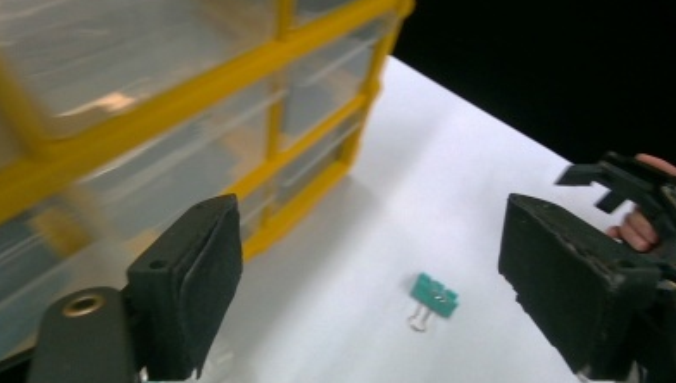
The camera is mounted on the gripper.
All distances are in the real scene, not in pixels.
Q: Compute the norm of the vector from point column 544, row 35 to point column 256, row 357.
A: About 33.4 inches
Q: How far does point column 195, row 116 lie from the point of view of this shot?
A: About 6.6 inches
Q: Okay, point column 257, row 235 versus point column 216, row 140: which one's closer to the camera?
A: Point column 216, row 140
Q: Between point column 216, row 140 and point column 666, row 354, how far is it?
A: About 7.5 inches
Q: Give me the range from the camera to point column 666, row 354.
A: About 2.4 inches
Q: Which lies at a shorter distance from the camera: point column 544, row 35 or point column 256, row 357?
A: Point column 256, row 357
